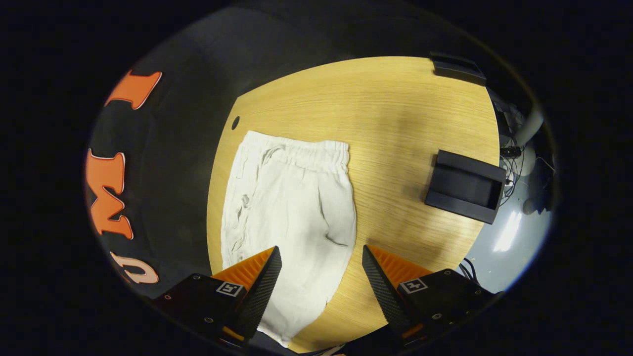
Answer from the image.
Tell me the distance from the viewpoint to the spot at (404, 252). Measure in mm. 136 mm
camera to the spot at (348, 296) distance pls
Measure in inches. 6.3 in
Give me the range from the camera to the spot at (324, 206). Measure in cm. 19.6 cm
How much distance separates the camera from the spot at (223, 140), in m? 0.526 m
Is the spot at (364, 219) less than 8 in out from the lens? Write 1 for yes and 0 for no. 1
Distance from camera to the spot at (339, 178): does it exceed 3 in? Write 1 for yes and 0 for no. 1
